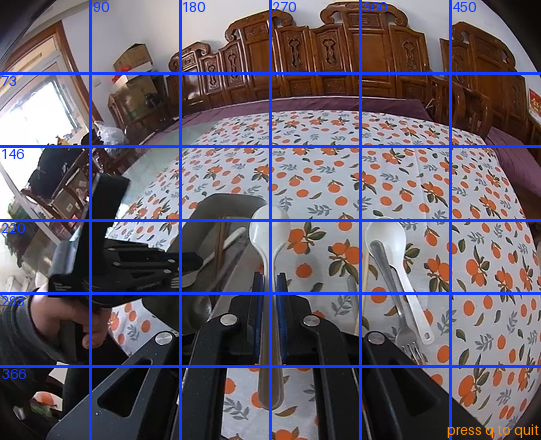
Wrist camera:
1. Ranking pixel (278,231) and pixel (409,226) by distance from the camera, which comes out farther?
pixel (409,226)
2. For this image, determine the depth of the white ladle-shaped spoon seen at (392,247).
23.4 centimetres
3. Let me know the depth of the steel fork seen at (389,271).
22.7 centimetres
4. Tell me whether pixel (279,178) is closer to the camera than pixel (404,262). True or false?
false
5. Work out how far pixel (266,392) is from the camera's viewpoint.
7.5 centimetres
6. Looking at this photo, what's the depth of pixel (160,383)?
4.6 centimetres
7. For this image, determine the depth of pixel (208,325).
7.5 centimetres
